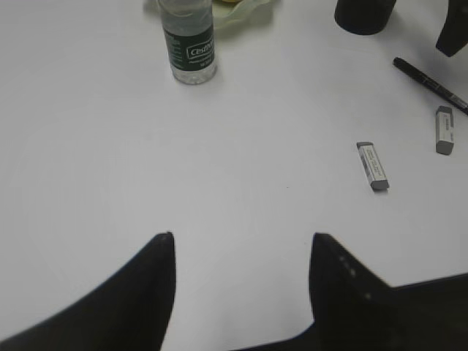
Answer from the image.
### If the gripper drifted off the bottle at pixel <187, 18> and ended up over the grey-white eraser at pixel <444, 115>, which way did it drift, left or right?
right

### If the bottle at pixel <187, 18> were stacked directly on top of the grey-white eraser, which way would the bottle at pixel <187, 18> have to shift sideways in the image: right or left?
right

